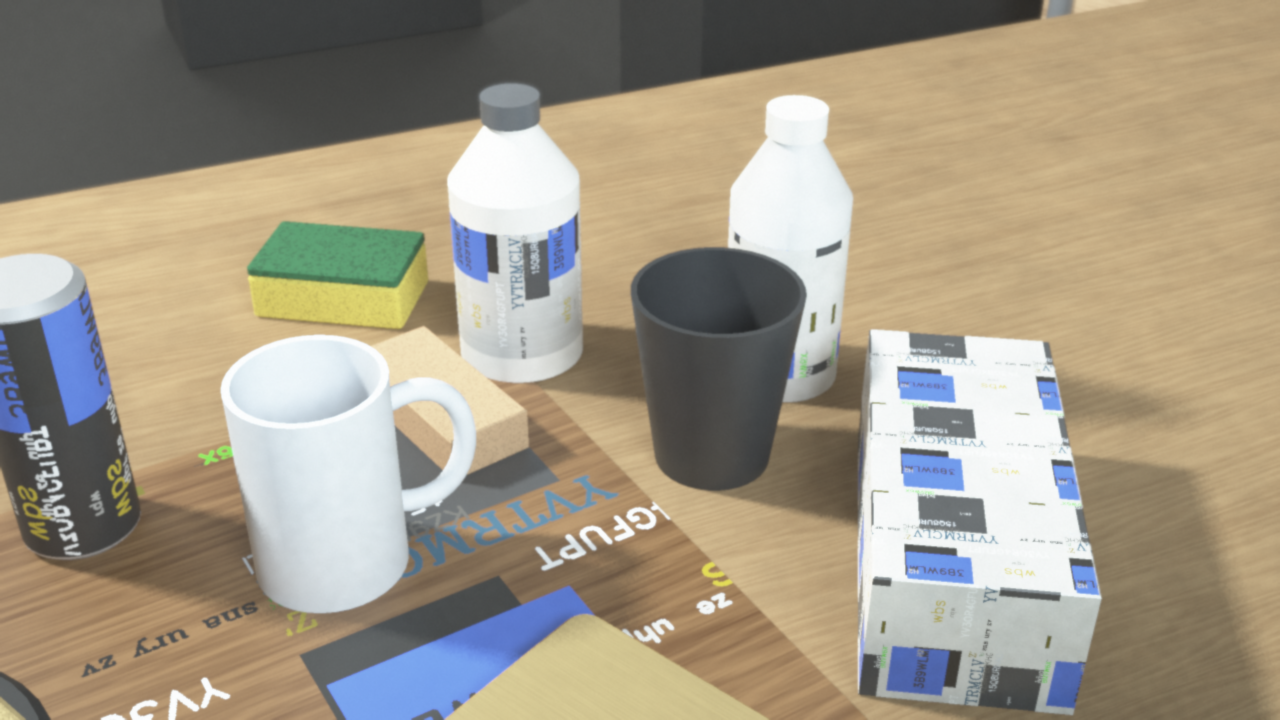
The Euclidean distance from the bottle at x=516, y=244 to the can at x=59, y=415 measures 23.3 cm.
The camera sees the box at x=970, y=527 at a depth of 58.1 cm.
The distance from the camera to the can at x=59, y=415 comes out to 61.1 cm.
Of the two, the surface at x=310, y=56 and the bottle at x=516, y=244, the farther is the surface at x=310, y=56.
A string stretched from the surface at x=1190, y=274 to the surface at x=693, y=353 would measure 39.1 cm.
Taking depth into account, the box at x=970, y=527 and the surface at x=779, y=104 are 24.0 cm apart.
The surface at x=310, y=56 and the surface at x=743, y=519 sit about 295.8 cm from each other.
